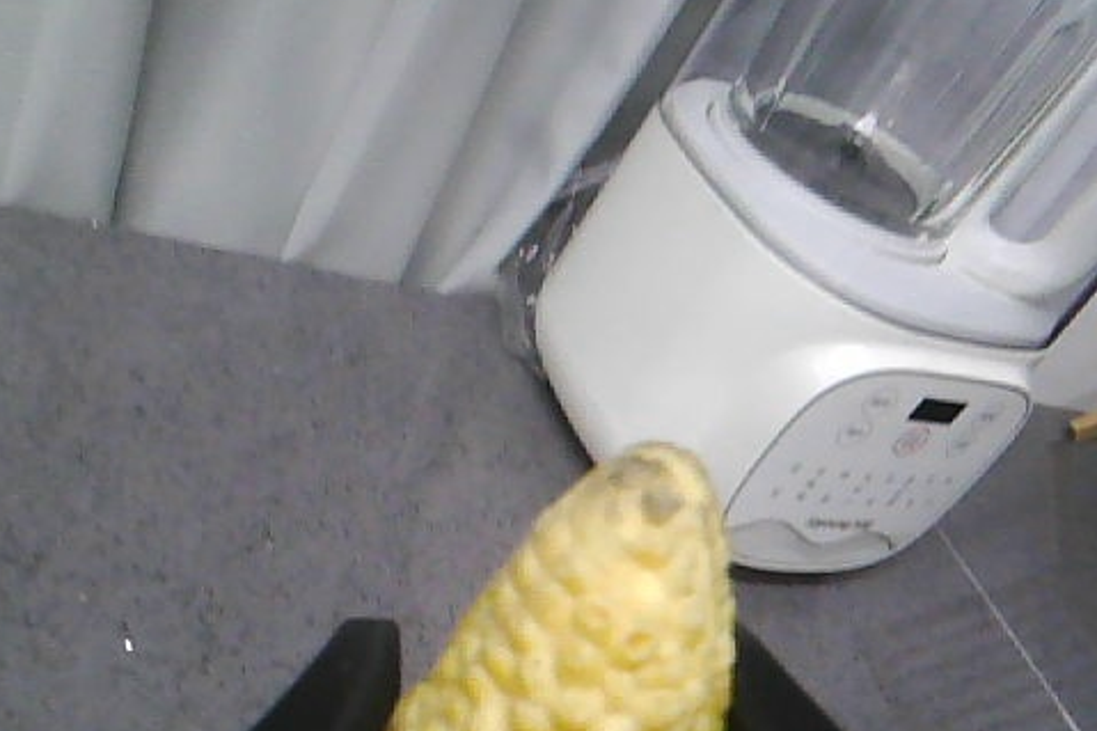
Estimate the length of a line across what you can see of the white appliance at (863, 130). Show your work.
Physical size ≈ 22.4 cm
Opposite edges: (713, 23), (1090, 292)
Size in pixels = √((1090 − 713)² + (292 − 23)²) = 463 px
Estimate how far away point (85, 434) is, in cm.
45.5
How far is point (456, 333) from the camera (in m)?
0.63
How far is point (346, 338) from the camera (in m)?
0.58
